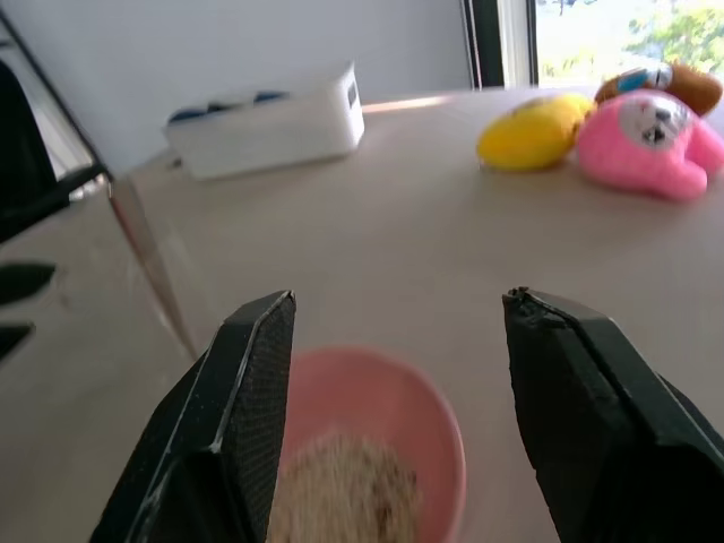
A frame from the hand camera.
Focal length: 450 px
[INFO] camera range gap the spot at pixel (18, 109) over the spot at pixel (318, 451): 83.6 cm
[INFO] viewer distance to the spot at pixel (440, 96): 59.9 cm
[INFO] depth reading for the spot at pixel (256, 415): 6.8 cm
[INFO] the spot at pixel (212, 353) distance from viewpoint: 7.0 cm
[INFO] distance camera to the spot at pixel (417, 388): 19.9 cm
